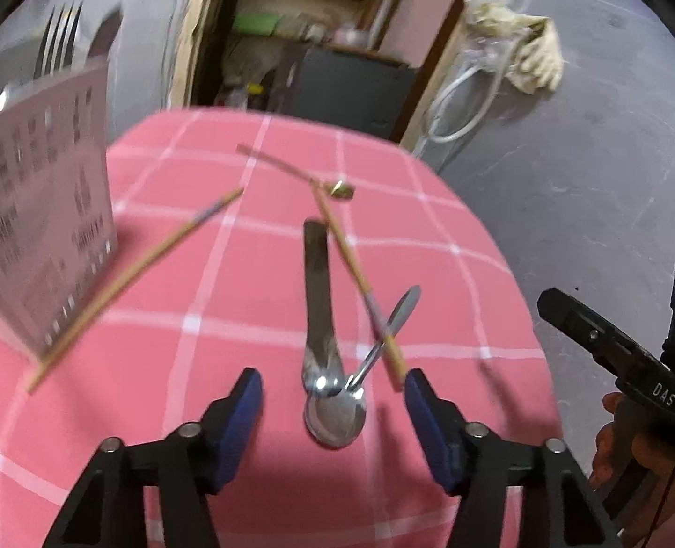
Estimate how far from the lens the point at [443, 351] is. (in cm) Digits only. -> 18.4
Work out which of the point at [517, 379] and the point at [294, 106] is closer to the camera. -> point at [517, 379]
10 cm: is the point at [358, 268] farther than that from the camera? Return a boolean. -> true
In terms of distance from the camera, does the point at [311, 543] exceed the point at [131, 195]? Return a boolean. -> false
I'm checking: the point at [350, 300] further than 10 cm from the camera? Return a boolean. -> true
